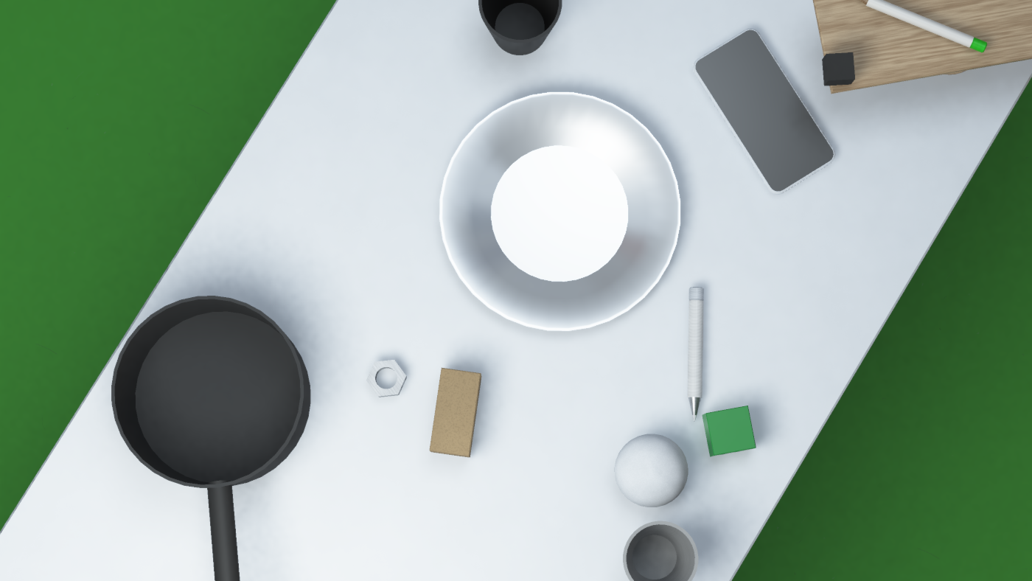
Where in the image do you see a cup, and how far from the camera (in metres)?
[660, 554], 1.973 metres

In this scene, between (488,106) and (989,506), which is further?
(989,506)

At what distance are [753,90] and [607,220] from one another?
184 millimetres

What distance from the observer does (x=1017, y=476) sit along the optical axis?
8.759 feet

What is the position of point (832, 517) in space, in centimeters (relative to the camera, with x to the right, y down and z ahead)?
(39.2, 28.1, 266.4)

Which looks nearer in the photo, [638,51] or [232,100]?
[638,51]

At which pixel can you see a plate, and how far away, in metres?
(559, 211), 2.006 metres

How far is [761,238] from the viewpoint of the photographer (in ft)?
6.59

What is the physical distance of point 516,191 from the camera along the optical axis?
2.01m

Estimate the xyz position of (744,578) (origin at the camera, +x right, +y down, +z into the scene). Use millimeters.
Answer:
(282, 355, 2656)

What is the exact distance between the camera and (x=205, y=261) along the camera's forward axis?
2004 mm

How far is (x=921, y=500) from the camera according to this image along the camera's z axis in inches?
104.97

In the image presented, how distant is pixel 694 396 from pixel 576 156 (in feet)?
0.82

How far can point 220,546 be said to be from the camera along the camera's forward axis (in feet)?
6.15

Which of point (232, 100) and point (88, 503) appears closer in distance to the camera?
point (88, 503)

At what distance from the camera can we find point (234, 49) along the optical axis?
2723 millimetres

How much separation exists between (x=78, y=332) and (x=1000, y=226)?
1162mm

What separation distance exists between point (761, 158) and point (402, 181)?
0.34 metres

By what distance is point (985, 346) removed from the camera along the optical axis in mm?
2686
